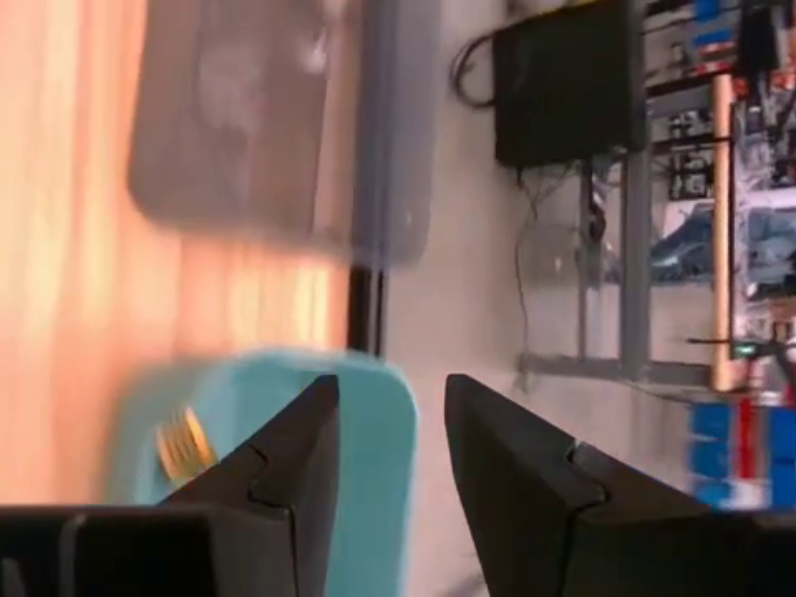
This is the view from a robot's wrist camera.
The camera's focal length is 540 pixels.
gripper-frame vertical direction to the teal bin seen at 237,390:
down
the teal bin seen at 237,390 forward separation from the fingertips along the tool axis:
16.3 centimeters
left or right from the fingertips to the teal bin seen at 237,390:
left
